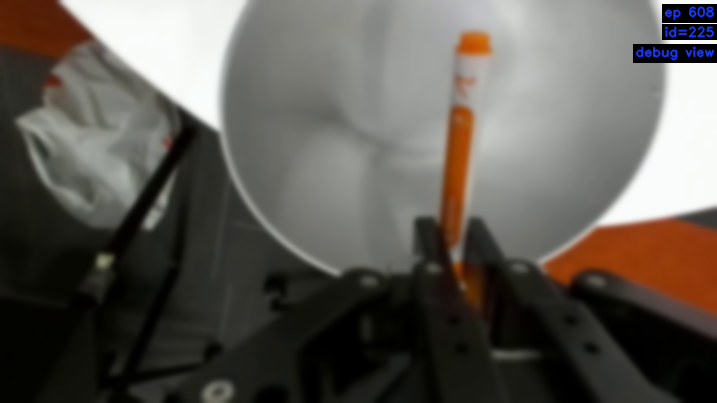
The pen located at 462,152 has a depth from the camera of 14.6 centimetres.
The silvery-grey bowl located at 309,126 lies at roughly 23.1 centimetres from the camera.
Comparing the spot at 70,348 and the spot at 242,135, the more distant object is the spot at 70,348.
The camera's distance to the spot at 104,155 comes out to 85.2 centimetres.
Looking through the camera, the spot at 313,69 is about 21.9 centimetres away.
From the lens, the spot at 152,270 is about 144.9 centimetres away.
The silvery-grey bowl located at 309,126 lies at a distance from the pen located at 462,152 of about 10.5 centimetres.
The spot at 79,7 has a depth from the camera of 21.5 centimetres.
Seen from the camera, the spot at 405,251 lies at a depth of 24.5 centimetres.
